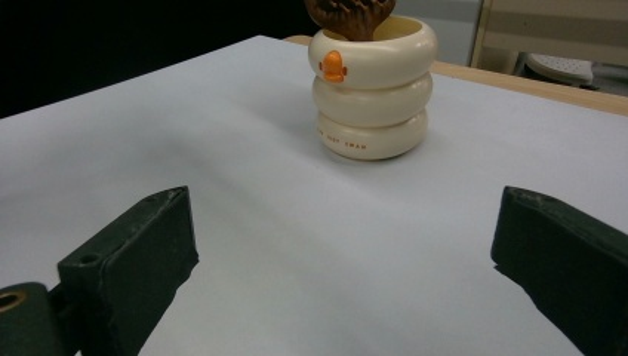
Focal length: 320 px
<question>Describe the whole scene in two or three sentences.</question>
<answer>A cream cup made of stacked rounded rings, with an orange beak-like bump on its side, stands on a white tabletop with a brown object sticking out of its top. Two dark gripper fingers reach in from the left and right edges, with open space between them. The background is black on the left, with a pale wood-coloured edge and some greyish items on the right.</answer>
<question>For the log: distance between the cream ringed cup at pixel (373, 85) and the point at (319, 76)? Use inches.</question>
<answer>1.8</answer>
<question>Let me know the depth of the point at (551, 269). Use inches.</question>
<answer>2.9</answer>
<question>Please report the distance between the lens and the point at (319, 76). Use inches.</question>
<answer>10.0</answer>
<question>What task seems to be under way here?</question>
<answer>Probably reaching for the cup on the table</answer>
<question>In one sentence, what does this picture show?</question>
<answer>An open dark gripper faces a cream, ring-shaped cup holding a brown object on a white table.</answer>
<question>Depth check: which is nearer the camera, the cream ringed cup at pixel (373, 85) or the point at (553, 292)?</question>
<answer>point at (553, 292)</answer>
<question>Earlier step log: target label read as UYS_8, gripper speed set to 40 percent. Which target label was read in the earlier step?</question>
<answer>UYS_8</answer>
